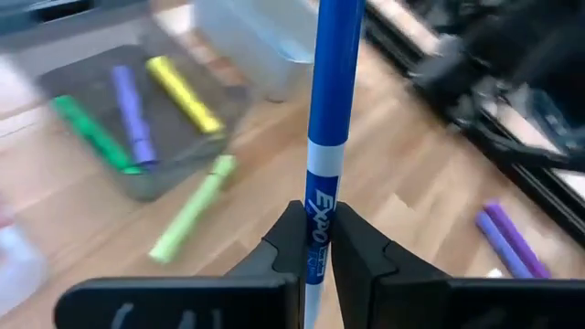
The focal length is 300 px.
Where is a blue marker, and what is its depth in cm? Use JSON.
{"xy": [340, 13], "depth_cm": 6.8}
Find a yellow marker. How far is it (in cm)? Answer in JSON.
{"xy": [159, 65], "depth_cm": 32.7}
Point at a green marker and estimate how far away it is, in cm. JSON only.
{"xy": [165, 249], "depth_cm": 25.2}
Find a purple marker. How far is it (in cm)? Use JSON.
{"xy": [129, 97], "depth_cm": 29.5}
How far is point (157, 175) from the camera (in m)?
0.289
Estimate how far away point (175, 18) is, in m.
0.390
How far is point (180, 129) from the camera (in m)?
0.322
